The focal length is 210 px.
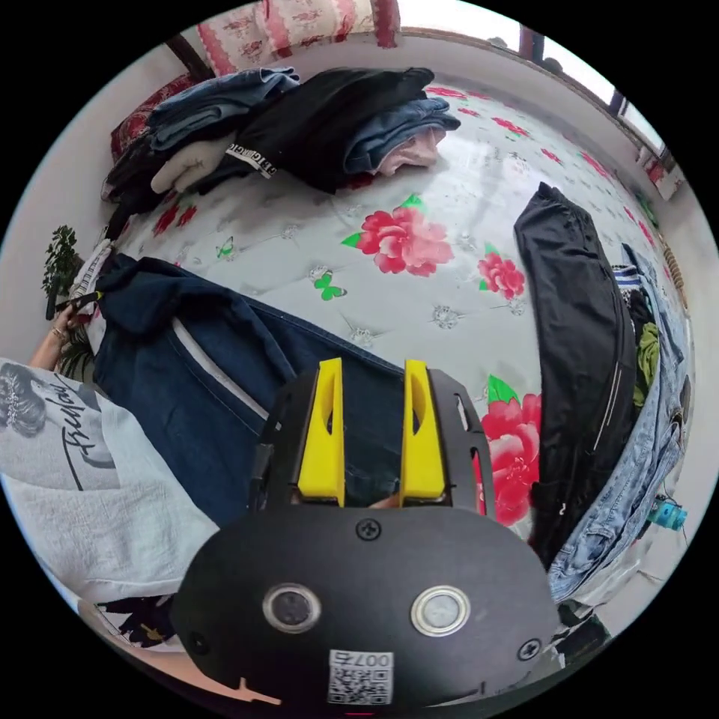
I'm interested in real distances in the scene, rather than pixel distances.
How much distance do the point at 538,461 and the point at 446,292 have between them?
264mm

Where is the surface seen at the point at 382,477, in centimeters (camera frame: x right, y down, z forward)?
(2.3, 12.5, 22.0)

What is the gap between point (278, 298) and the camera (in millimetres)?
270

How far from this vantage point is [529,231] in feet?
0.766

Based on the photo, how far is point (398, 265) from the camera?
25.8 centimetres

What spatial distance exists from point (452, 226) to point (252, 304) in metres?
0.315

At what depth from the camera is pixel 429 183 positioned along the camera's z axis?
0.883 ft

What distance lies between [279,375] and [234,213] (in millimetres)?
358

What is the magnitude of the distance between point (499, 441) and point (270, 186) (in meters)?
0.586

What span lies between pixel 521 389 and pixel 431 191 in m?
0.337

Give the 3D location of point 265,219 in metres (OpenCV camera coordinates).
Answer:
(-0.169, -0.258, 0.294)

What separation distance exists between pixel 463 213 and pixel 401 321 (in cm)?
21.8

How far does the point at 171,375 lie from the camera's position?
273mm

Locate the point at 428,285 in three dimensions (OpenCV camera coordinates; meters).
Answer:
(0.086, -0.105, 0.251)

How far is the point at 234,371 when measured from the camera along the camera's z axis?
261 millimetres

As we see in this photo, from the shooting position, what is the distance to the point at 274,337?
0.252 metres

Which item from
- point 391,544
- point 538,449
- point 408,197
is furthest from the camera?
point 408,197

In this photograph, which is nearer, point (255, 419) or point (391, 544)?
point (391, 544)

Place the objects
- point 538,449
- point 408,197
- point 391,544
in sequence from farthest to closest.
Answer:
point 408,197
point 538,449
point 391,544

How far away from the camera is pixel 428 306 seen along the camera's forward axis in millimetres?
248

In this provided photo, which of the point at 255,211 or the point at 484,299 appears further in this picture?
the point at 255,211

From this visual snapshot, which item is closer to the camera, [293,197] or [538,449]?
[538,449]

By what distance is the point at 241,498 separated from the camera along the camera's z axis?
23.6 cm
